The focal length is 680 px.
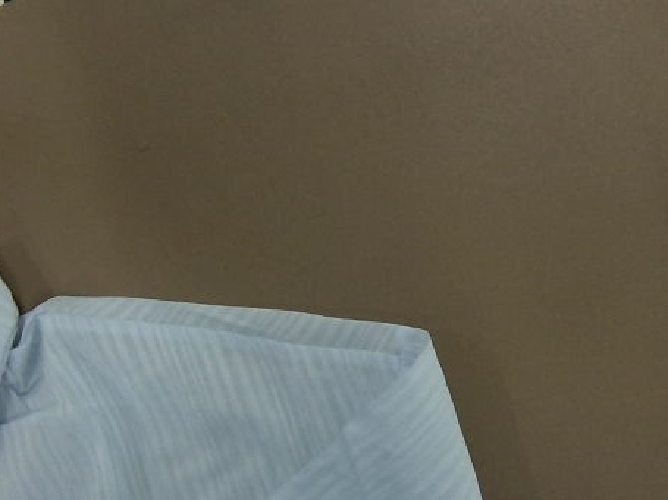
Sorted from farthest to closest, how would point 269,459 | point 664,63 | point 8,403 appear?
1. point 8,403
2. point 269,459
3. point 664,63

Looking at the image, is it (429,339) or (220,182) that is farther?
(220,182)

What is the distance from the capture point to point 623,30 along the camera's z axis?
0.24m

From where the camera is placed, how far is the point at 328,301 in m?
0.26

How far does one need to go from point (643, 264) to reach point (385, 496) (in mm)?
124

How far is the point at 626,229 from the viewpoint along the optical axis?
23.8 centimetres

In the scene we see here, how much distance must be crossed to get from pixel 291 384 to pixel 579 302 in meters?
0.11

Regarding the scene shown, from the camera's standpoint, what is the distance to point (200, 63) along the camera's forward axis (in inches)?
11.03

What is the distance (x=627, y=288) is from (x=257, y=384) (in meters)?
0.14

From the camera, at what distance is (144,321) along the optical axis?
0.28 metres

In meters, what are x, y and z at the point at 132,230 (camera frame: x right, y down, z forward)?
(-0.081, -0.008, 0.283)

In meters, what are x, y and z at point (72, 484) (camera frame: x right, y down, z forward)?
(-0.106, 0.095, 0.281)

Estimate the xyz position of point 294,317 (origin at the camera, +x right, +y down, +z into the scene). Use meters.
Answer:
(-0.015, 0.026, 0.264)

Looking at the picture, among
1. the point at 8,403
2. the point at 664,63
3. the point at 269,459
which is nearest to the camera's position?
the point at 664,63

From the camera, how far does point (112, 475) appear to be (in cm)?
27.7

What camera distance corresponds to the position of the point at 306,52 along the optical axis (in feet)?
0.89

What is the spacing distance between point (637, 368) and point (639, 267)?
0.04 metres

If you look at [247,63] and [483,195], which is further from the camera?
[247,63]

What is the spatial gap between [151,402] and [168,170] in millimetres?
93

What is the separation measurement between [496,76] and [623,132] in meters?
0.05

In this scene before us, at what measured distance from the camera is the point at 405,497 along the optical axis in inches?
9.22

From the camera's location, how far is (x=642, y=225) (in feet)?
0.78

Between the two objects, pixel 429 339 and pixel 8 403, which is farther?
pixel 8 403
